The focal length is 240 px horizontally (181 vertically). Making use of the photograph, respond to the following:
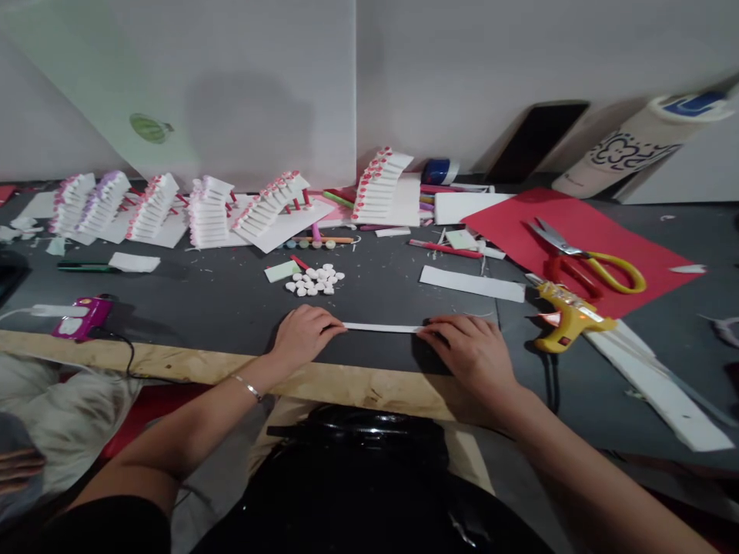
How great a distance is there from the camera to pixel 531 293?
18.57 inches

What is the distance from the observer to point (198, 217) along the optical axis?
0.43 m

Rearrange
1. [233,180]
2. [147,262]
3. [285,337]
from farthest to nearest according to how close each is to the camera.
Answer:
[233,180], [147,262], [285,337]

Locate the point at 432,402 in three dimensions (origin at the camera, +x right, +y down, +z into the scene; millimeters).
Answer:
(82, 230, 364)

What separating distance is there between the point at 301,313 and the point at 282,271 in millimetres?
129

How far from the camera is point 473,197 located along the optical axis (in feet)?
1.79

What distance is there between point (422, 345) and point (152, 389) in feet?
2.93

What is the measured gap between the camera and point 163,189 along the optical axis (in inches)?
16.47

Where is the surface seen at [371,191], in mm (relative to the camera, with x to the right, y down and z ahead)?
(-3, -216, 484)

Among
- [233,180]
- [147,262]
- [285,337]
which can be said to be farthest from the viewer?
[233,180]

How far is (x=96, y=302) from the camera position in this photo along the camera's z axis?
33.5cm

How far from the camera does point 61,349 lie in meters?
0.31

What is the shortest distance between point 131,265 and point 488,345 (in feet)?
2.02

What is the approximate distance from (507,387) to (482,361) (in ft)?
0.14

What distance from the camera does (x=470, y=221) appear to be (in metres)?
0.53

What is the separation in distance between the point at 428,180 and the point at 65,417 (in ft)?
3.39

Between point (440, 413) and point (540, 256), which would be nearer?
point (440, 413)

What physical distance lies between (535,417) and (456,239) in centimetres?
35.0

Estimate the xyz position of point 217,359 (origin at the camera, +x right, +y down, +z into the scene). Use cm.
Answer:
(-24.8, 18.1, 34.4)

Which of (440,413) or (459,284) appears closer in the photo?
(440,413)

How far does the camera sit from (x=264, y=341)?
1.199 ft

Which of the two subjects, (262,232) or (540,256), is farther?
(540,256)

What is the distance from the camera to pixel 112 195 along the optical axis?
0.42 metres
